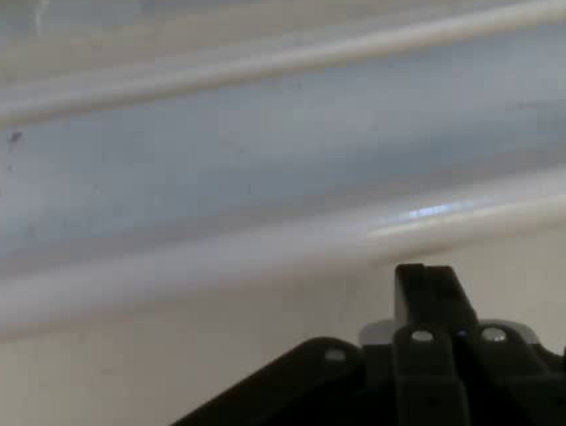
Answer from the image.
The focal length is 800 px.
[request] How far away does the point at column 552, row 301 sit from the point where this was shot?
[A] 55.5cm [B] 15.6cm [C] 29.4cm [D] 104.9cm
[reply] C
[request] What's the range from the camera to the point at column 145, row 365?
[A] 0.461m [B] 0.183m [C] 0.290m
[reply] C
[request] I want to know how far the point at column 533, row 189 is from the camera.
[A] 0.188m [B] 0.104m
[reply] A
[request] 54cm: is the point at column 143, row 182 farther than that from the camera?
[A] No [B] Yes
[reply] A
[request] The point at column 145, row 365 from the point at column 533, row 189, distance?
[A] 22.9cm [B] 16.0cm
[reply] B
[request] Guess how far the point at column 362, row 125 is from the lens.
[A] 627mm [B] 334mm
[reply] B
